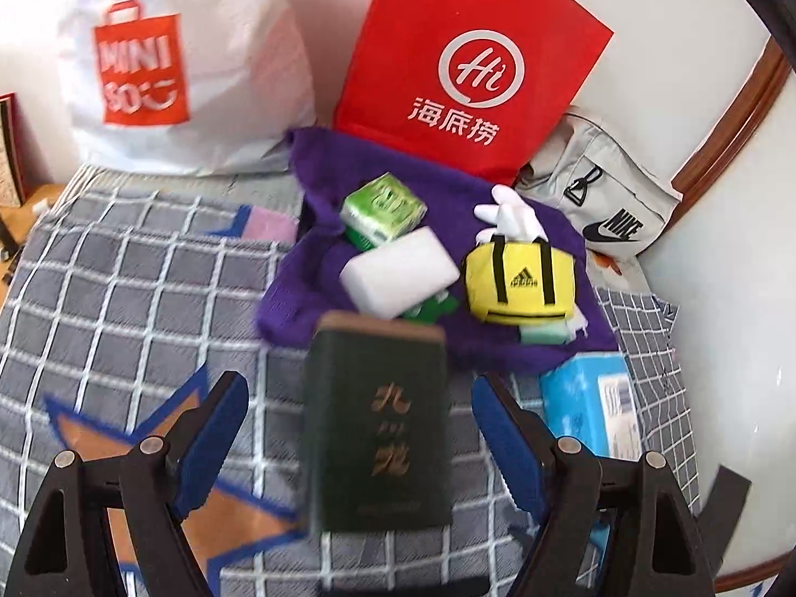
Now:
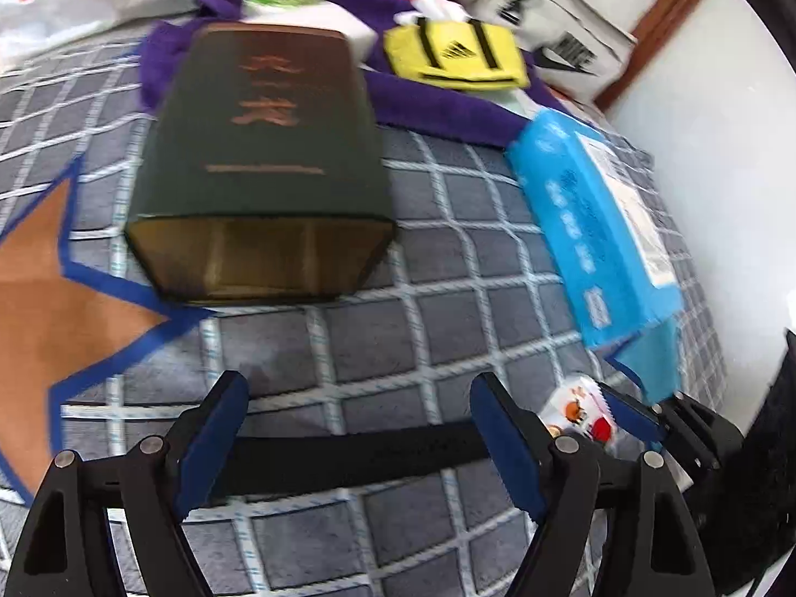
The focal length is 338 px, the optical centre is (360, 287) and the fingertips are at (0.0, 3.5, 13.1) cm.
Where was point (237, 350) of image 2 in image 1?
[339, 547]
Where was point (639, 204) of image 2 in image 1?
[632, 425]
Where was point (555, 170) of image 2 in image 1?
[571, 410]
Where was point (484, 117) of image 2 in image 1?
[532, 363]
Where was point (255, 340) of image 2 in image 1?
[350, 545]
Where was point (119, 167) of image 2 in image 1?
[250, 404]
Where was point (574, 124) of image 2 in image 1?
[598, 365]
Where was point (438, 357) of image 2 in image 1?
[454, 547]
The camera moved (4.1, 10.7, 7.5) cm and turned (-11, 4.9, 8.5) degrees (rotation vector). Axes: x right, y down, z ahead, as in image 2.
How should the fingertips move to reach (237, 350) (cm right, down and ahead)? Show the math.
Match in image 1: (339, 547)
Lens distortion: too large to triangulate
Estimated depth ~ 12.1 cm
Right of the camera ~ -4.7 cm
Down from the camera ~ 2.4 cm
From the fingertips = (right, down, depth) - fingertips = (-4.7, 2.4, 12.1) - (0.0, 3.5, 13.1) = (-4.7, -1.1, -1.0) cm
Is that point where the fingertips would close? maybe
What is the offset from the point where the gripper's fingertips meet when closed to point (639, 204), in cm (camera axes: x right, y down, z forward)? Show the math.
Match in image 1: (632, 425)
Lens distortion: too large to triangulate
Estimated depth ~ 17.7 cm
Right of the camera ~ 20.4 cm
Down from the camera ~ -6.1 cm
From the fingertips = (right, down, depth) - fingertips = (20.4, -6.1, 17.7) - (0.0, 3.5, 13.1) = (20.4, -9.6, 4.6) cm
Is that point where the fingertips would close? no
